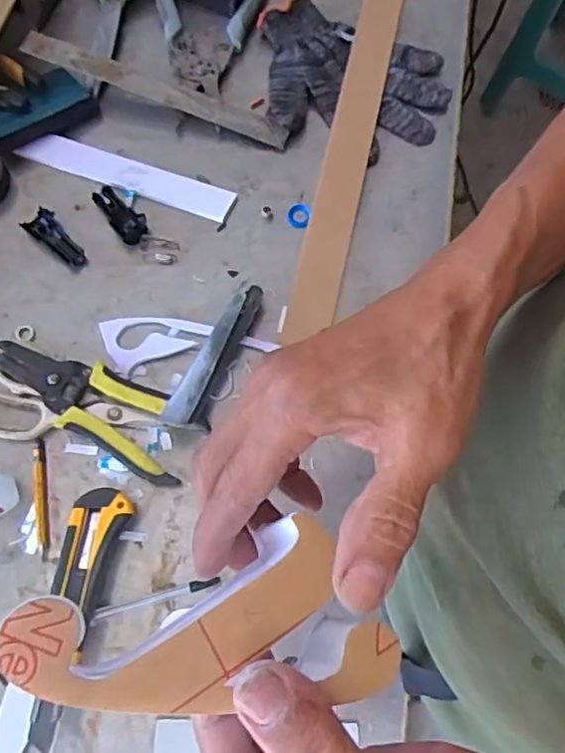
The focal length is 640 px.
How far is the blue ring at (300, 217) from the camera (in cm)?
57.2
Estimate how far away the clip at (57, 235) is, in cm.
55.6
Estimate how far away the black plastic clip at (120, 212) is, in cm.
56.1
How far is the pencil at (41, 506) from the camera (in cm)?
48.4
